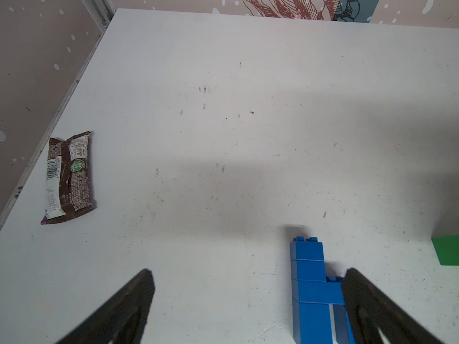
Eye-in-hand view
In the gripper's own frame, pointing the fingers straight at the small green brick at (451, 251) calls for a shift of 25 cm right and 10 cm down.
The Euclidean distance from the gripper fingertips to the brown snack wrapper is 30 cm.
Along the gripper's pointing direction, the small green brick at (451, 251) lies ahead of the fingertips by 10 cm.
